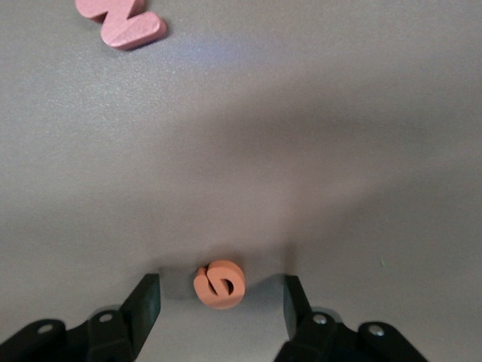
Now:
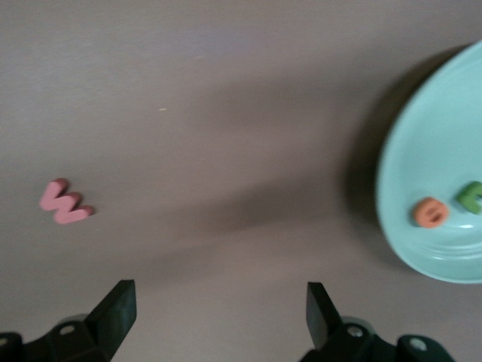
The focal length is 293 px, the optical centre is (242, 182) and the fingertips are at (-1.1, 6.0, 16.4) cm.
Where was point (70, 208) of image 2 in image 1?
[129, 12]
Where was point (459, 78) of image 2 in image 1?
out of view
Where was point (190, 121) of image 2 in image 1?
out of view
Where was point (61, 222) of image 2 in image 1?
[113, 40]
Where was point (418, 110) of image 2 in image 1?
out of view
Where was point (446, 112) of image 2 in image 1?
out of view
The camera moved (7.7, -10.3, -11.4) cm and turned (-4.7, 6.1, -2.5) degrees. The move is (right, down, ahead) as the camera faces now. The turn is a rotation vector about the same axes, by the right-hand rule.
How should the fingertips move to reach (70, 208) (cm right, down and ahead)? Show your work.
In image 1: (129, 12)
Lens distortion: small
With the camera's turn undone = (129, 12) rotated by (4.7, -6.1, 2.5) degrees = (93, -38)
Parallax in y = -38 - 208 = -246 px
Pixels from centre = -38 - 182 = -220 px
Depth = (focal length * move down - pixels from centre * move ahead) / parallax = (293 * (-10.3) - (-220) * (-11.4)) / (-246) = (-3017.9 - 2508) / (-246) = -5525.9 / (-246) = 22.5 cm
Right of the camera ≈ -13.4 cm
Down from the camera ≈ 2.1 cm
Offset = (right, down, depth) - fingertips = (-13.4, 2.1, 22.5) - (-1.1, 6.0, 16.4) = (-12.3, -3.9, 6.1) cm
Is that point where the fingertips would close? no
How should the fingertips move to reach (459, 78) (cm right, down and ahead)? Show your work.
In image 1: out of view, so can't triangulate
Depth by eye ≈ 20.5 cm
Right of the camera = (x - centre x) * depth / focal length = (459 - 242) * 20.5 / 293 = 15.2 cm
Down from the camera = (y - centre y) * depth / focal length = (78 - 182) * 20.5 / 293 = -7.3 cm
Offset = (right, down, depth) - fingertips = (15.2, -7.3, 20.5) - (-1.1, 6.0, 16.4) = (16.3, -13.3, 4.1) cm
Is that point where the fingertips would close? no
